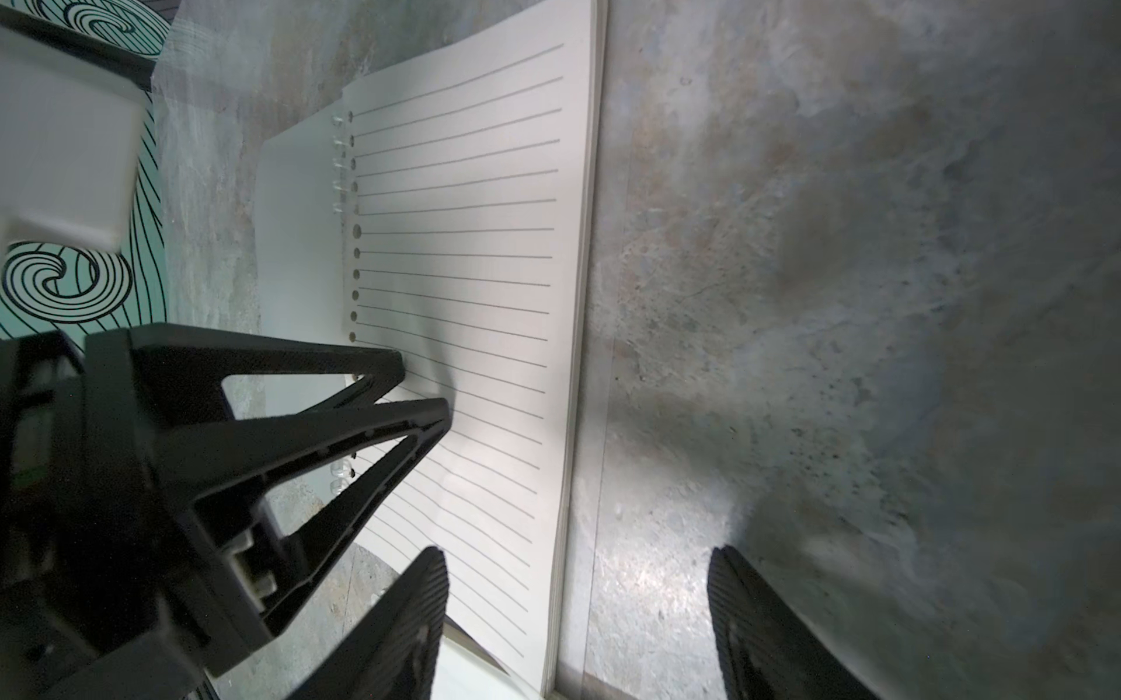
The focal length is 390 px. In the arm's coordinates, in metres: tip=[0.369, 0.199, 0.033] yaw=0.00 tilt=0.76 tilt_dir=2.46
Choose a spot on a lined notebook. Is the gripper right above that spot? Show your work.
Lined notebook: pixel (469, 127)
Spot straight below the gripper: (631, 523)
Error right in the picture: about -0.068 m
Error up in the picture: about 0.128 m
Picture right, in the arm's axes = (cos(yaw), sin(yaw)) = (cos(0.00), sin(0.00)) = (1.000, 0.000)
Picture up, in the arm's axes = (-sin(yaw), cos(yaw)) = (0.000, 1.000)
Move = error right * picture right + error up * picture up = -0.068 * (1.000, 0.000) + 0.128 * (0.000, 1.000) = (-0.068, 0.128) m
Goal = tip + move = (0.369, 0.199) + (-0.068, 0.128) = (0.301, 0.327) m
Distance to move = sqrt((-0.068)^2 + 0.128^2) = 0.145 m
Lined up (within 0.02 m)? 0.145 >= 0.02, so no
